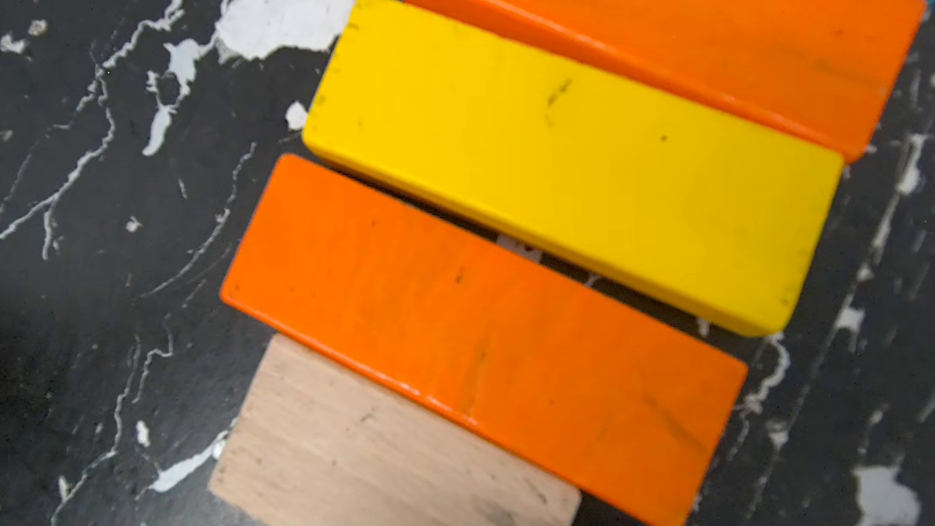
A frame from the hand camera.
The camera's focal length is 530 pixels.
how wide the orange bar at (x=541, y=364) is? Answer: about 2.8 centimetres
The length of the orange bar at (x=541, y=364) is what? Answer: about 8.7 centimetres
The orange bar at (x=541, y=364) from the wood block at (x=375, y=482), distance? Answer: about 3.4 centimetres
